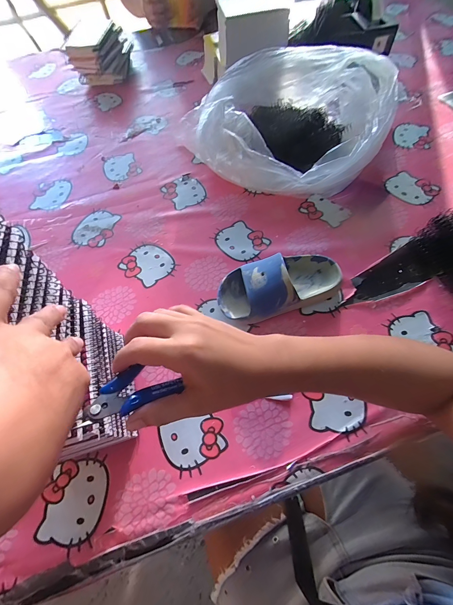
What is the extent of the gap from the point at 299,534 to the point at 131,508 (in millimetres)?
247

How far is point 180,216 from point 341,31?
0.650m

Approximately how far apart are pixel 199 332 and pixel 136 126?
0.616 metres

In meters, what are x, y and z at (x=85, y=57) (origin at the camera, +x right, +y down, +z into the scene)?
(-0.325, -0.562, 0.645)

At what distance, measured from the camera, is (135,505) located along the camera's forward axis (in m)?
0.305

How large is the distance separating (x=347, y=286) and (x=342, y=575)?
0.375m

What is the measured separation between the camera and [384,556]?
1.188 feet

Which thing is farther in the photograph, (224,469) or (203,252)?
(203,252)

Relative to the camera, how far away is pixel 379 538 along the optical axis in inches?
14.81

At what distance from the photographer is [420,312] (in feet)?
1.270

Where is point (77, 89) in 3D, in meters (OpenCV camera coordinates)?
(-0.381, -0.544, 0.718)

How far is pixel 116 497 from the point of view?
0.310m

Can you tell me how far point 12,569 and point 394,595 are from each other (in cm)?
39.9

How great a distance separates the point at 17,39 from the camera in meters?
1.167

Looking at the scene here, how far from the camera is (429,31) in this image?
774 mm

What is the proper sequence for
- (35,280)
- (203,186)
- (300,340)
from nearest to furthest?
(35,280) < (300,340) < (203,186)

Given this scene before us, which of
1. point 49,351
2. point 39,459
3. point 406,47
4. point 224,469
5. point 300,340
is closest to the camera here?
point 39,459

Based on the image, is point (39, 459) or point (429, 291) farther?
point (429, 291)

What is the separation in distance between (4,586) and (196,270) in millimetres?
409

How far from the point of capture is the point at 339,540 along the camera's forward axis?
1.261 ft

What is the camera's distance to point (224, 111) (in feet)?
1.603

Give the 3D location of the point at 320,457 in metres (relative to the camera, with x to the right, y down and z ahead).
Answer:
(0.104, 0.172, 0.312)

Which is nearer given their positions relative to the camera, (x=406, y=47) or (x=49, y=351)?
(x=49, y=351)
